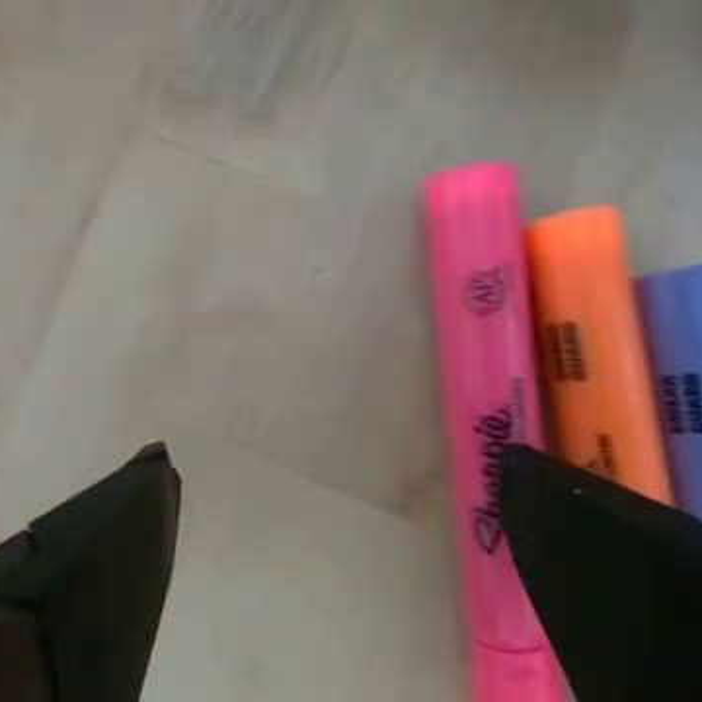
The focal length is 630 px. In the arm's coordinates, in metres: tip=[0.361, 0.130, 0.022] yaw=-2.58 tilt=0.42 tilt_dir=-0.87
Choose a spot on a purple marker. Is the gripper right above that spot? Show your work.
Purple marker: pixel (701, 381)
Going straight down, the gripper lands at: (330, 455)
Gap right in the image ≈ 0.068 m
Gap up in the image ≈ 0.015 m
Image right, in the arm's axes = (cos(yaw), sin(yaw)) = (cos(-2.58), sin(-2.58)) = (-0.846, -0.533)
Image up, in the arm's axes = (-sin(yaw), cos(yaw)) = (0.533, -0.846)
Move = gap right × image right + gap up × image up = 0.068 × (-0.846, -0.533) + 0.015 × (0.533, -0.846) = (-0.050, -0.049) m
New position = tip + move = (0.361, 0.130) + (-0.050, -0.049) = (0.311, 0.081) m
Length of the move = √((-0.050)² + (-0.049)²) = 0.070 m
Lined up (within 0.02 m)? 0.070 ≥ 0.02, so no
